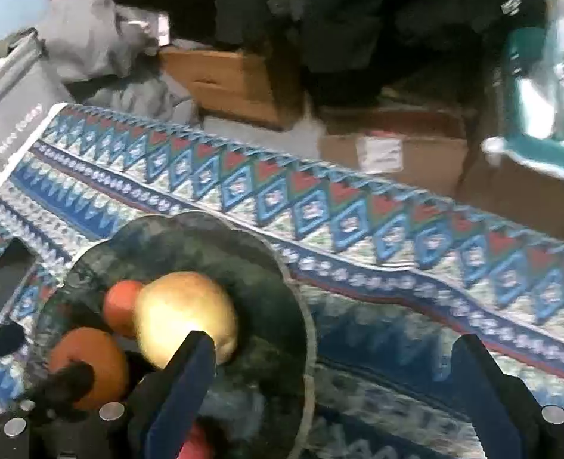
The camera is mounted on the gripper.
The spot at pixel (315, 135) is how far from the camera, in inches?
33.2 inches
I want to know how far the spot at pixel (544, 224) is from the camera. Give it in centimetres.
41.1 centimetres
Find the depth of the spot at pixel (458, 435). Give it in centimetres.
18.4 centimetres
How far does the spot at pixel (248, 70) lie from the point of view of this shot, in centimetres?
73.5 centimetres
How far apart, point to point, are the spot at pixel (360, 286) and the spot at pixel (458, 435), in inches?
4.9 inches
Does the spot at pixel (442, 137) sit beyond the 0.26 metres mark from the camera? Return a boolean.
true
